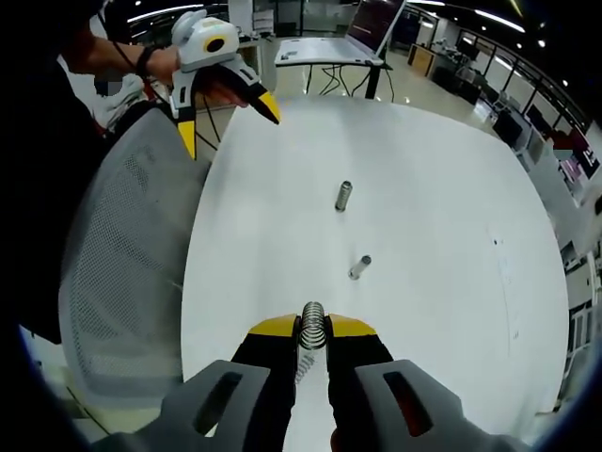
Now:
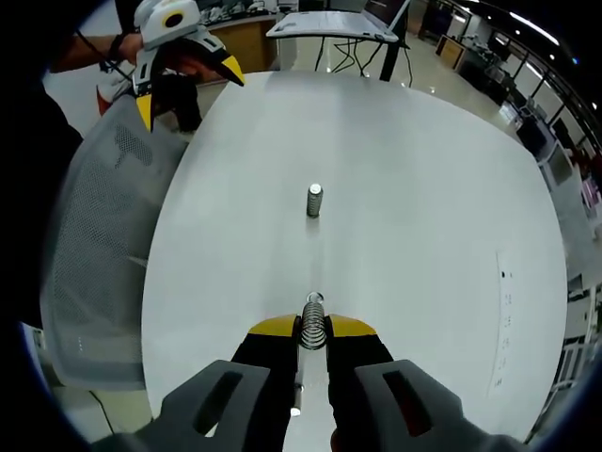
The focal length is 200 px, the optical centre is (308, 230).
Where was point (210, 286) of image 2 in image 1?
[258, 286]
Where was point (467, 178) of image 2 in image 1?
[455, 174]
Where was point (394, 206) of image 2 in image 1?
[402, 202]
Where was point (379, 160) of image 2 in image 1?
[383, 168]
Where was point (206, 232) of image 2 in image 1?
[247, 238]
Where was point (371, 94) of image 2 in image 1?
[365, 113]
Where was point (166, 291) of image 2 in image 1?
[210, 298]
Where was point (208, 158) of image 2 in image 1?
[236, 175]
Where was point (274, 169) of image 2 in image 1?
[300, 181]
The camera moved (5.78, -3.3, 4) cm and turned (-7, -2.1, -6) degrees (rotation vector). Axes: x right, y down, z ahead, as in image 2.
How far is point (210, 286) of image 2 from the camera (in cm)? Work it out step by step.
Same point in image 1: (258, 286)
Lens distortion: too large to triangulate
Depth: about 21.2 cm
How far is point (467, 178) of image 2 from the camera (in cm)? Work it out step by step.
Same point in image 1: (455, 174)
Lens distortion: too large to triangulate
Depth: about 28.4 cm
